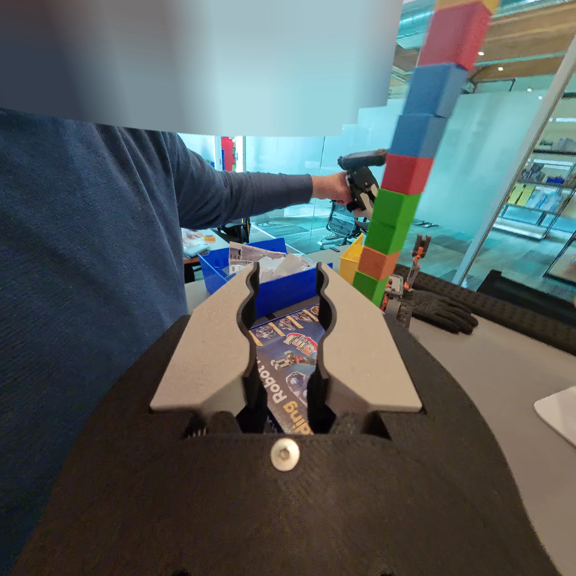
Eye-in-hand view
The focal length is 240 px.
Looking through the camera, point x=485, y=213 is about 1.86 metres away.
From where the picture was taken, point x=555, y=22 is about 3.34 metres away.
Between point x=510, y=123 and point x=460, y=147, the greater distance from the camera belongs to point x=460, y=147.
